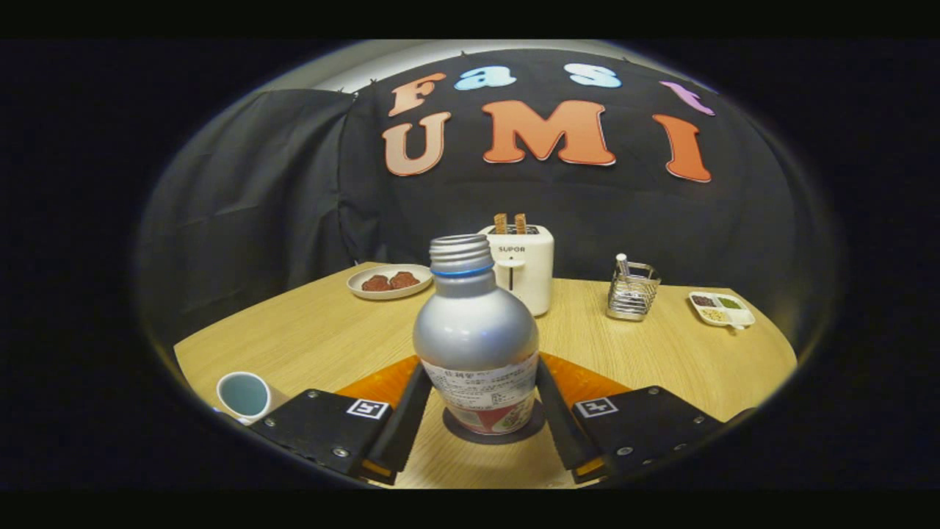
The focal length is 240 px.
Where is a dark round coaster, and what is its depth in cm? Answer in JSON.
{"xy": [496, 439], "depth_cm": 17.1}
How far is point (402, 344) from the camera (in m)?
0.339
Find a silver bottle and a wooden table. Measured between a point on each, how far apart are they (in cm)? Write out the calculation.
Silver bottle: at (476, 334), depth ≈ 9.6 cm
Wooden table: at (308, 338), depth ≈ 33.9 cm
Offset in the image plane ≈ 31.7 cm
Depth offset = 33.9 − 9.6 = 24.3 cm
Total distance = √(offset in the image plane² + depth offset²) = √(31.7² + 24.3²) = 39.9 cm
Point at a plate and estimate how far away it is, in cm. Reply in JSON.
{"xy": [389, 282], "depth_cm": 56.9}
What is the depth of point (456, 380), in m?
0.100
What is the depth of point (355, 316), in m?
0.419
